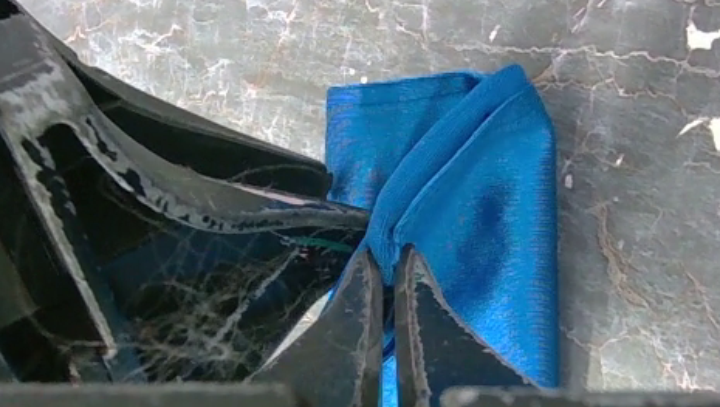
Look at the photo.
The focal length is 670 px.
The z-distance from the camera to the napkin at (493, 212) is 7 in.
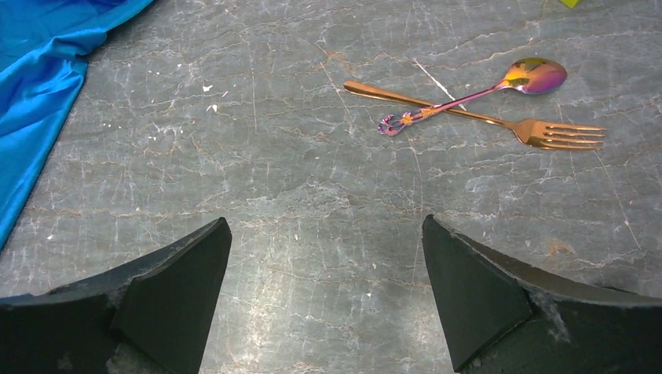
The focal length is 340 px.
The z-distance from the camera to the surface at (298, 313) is 11 in.
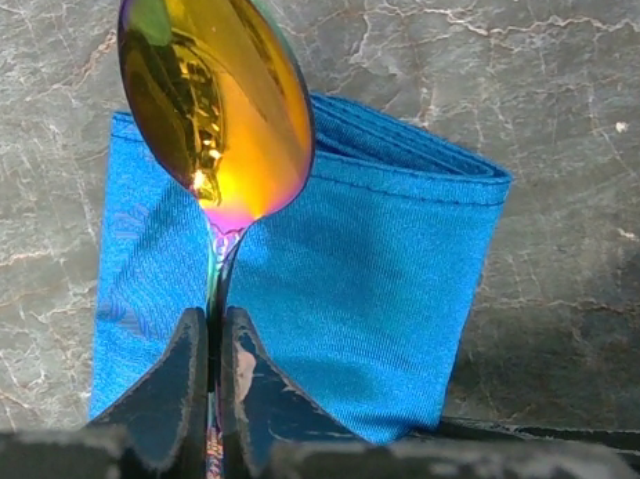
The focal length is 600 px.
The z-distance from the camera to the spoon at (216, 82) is 5 in.
